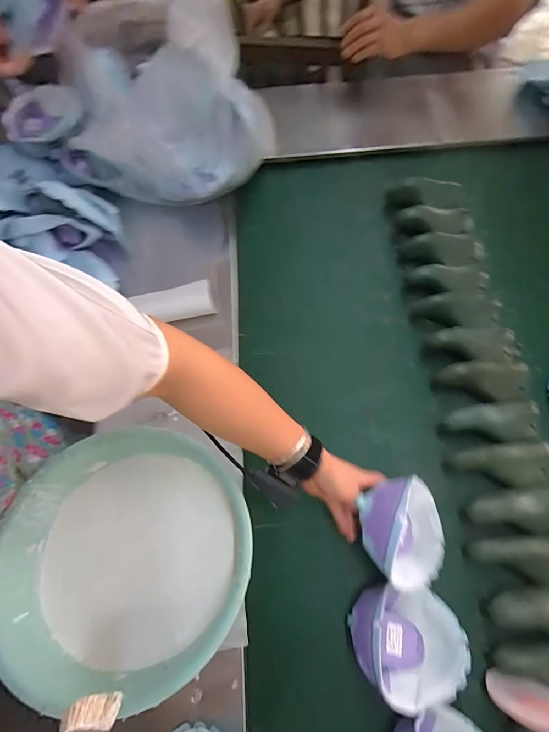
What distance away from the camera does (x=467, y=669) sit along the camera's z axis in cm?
39.5

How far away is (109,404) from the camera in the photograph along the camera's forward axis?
0.28 meters

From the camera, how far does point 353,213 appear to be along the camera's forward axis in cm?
77.2

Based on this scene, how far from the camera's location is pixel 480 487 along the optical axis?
509 millimetres

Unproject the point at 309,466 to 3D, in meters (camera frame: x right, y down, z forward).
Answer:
(0.048, 0.127, 0.413)

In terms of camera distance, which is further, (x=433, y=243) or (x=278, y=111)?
(x=278, y=111)

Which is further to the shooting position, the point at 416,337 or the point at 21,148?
the point at 21,148

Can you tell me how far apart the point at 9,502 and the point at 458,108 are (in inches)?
53.27

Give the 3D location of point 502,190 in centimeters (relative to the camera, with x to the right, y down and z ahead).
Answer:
(51.6, -38.4, 74.1)

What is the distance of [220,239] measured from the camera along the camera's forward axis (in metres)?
0.79

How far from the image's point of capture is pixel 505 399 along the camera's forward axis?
52.7cm

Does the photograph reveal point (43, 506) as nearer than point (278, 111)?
Yes

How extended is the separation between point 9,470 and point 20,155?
607mm

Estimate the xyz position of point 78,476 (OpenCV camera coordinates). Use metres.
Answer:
(-0.259, 0.158, 0.510)

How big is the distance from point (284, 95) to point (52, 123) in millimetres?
517

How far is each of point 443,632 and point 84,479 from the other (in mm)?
550

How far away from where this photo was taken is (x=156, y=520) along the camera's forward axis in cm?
51.0

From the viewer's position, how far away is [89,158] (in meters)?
0.77

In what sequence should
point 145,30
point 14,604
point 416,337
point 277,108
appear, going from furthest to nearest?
point 277,108 > point 145,30 > point 416,337 > point 14,604

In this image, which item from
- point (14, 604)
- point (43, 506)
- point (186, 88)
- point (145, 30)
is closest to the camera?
point (14, 604)

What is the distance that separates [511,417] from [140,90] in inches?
33.78

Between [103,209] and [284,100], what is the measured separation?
0.53m

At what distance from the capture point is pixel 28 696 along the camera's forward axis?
37.9 centimetres
